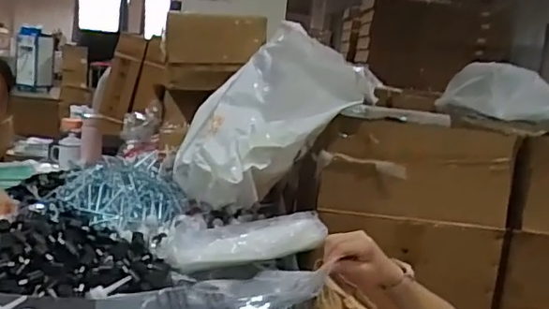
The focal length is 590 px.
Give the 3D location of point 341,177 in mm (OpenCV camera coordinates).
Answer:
(183, 63, 1598)

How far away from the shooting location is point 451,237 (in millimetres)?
1526

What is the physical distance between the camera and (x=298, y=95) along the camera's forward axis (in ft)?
5.018

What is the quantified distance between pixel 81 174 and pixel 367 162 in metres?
0.746

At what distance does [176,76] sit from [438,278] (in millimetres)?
958

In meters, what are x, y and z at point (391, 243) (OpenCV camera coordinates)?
(0.313, 0.240, 1.571)

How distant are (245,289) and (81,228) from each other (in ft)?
0.964

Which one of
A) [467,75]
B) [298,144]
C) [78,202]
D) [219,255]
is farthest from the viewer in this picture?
[467,75]

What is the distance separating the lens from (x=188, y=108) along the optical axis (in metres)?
1.825

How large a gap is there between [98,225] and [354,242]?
46.5 cm

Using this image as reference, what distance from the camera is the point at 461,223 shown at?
151.3 centimetres

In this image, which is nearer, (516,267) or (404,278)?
(404,278)

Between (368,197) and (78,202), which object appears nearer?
(78,202)

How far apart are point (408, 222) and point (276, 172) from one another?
0.374 meters

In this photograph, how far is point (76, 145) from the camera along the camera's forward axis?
6.424 ft

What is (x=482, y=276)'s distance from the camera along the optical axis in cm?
155.8

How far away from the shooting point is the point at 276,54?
1.584 m

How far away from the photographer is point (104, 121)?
2095 mm

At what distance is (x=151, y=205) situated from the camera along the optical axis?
1.256 meters

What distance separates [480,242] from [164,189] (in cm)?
82.1

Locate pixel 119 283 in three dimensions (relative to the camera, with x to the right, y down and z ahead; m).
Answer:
(-0.228, 0.189, 0.862)

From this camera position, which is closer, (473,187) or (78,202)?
(78,202)

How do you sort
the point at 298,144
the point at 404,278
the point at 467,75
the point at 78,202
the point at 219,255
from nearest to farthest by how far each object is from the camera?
the point at 404,278 < the point at 219,255 < the point at 78,202 < the point at 298,144 < the point at 467,75
